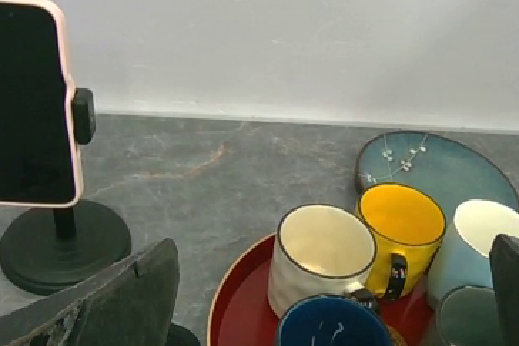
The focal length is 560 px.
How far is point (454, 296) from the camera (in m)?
0.47
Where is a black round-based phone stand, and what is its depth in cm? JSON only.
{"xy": [52, 249], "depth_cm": 49.9}
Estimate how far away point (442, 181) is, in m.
0.73
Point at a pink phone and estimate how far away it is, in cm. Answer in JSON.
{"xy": [4, 43], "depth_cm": 35.3}
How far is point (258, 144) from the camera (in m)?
0.71
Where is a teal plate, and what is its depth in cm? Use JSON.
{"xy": [425, 161], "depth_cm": 75.1}
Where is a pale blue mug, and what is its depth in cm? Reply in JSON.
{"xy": [464, 257], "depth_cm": 49.2}
